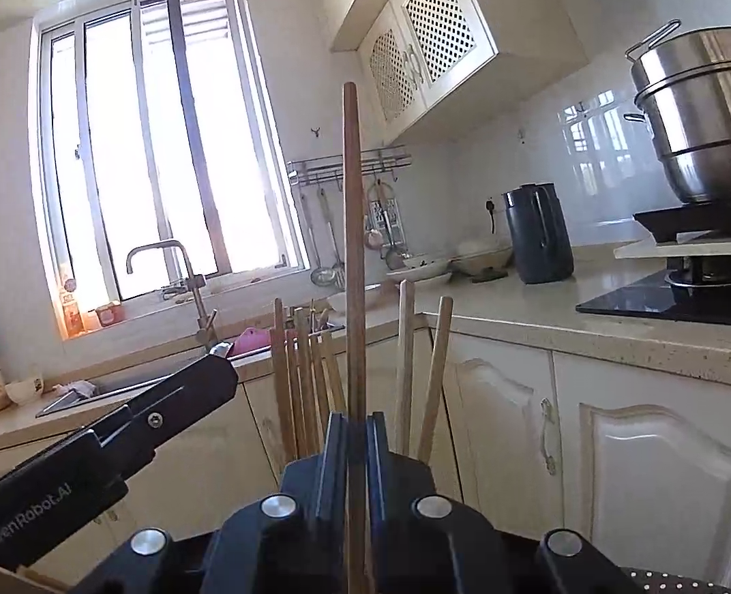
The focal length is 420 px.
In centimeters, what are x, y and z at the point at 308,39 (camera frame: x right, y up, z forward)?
(-22.1, 104.2, 145.6)

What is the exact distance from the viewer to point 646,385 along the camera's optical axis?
1.333 ft

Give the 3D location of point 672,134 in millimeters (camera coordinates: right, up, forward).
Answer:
(445, 242, 456)

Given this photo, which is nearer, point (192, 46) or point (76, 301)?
point (76, 301)

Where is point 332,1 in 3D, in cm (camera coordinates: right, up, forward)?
(-11.5, 110.8, 127.9)

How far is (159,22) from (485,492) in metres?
2.091

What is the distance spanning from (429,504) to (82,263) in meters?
1.640

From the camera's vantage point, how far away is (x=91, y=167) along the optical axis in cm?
130.5

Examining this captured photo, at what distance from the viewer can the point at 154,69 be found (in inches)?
54.28

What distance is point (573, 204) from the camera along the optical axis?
116.8 centimetres

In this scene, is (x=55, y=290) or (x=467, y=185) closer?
(x=55, y=290)

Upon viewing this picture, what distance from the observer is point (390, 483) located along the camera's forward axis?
86mm

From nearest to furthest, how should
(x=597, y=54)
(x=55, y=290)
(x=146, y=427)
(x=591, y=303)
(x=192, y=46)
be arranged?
(x=146, y=427), (x=591, y=303), (x=597, y=54), (x=55, y=290), (x=192, y=46)

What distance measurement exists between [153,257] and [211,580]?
1.558 m

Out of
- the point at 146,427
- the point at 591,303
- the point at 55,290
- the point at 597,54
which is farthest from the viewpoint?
the point at 55,290

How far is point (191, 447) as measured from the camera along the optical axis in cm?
80.3

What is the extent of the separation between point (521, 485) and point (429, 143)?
4.234ft

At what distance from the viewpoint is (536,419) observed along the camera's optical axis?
645 mm

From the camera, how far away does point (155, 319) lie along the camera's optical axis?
4.258ft

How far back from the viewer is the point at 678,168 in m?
0.471

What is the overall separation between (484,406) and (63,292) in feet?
4.619

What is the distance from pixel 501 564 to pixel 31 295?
5.321 ft

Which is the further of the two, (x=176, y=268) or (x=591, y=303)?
(x=176, y=268)
